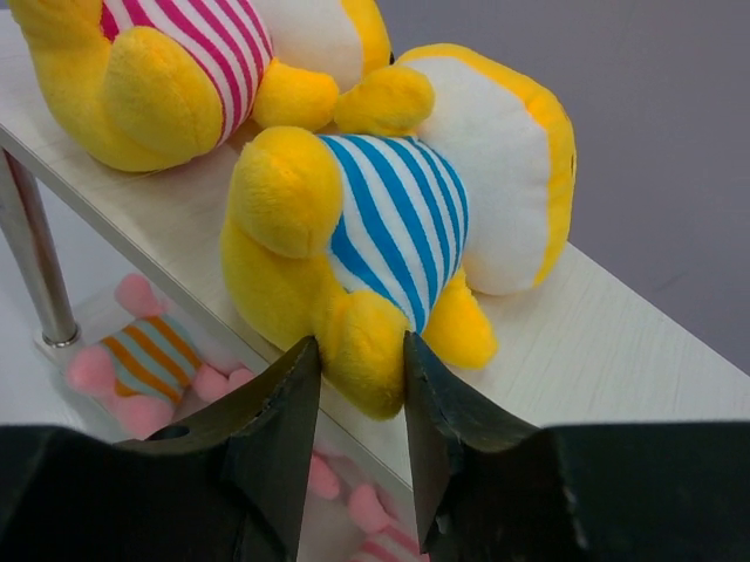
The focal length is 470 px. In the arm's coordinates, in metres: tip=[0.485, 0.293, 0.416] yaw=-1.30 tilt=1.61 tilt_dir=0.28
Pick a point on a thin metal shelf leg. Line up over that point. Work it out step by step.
Thin metal shelf leg: at (29, 246)
Spot straight below the gripper: (361, 343)
Error right in the image ≈ -0.186 m
Error up in the image ≈ 0.148 m
Image right, in the arm's axes = (cos(yaw), sin(yaw)) = (cos(-1.30), sin(-1.30)) = (0.267, -0.964)
Image up, in the arm's axes = (-sin(yaw), cos(yaw)) = (0.964, 0.267)
Move = error right * image right + error up * image up = -0.186 * (0.267, -0.964) + 0.148 * (0.964, 0.267) = (0.093, 0.219) m
Goal = tip + move = (0.485, 0.293) + (0.093, 0.219) = (0.578, 0.512) m
Length of the move = sqrt(0.093^2 + 0.219^2) = 0.238 m
Lined up already (within 0.02 m)? 0.238 >= 0.02, so no
